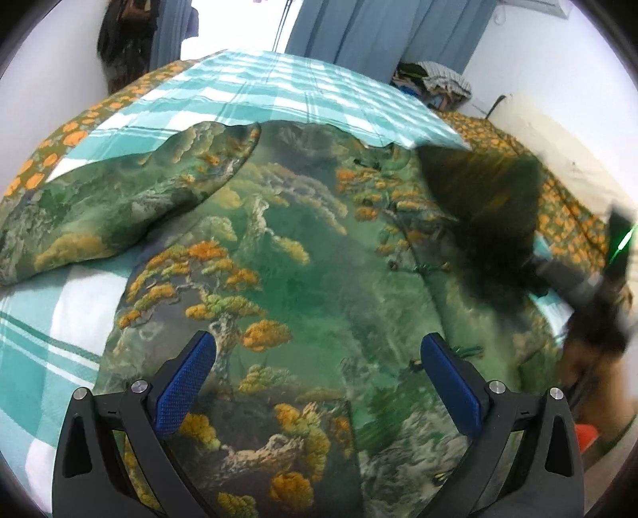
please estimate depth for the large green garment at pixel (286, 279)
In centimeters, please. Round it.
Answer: 17cm.
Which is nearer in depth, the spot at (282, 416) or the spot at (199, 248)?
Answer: The spot at (282, 416).
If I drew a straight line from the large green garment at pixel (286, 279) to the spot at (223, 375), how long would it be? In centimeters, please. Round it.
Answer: 8cm.
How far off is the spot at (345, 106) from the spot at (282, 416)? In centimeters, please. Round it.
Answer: 64cm.
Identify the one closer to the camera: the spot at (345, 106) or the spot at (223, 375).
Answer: The spot at (223, 375).
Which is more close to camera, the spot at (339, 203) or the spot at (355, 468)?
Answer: The spot at (355, 468).
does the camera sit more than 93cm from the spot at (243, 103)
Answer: No.
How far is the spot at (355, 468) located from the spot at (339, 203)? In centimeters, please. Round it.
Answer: 22cm.
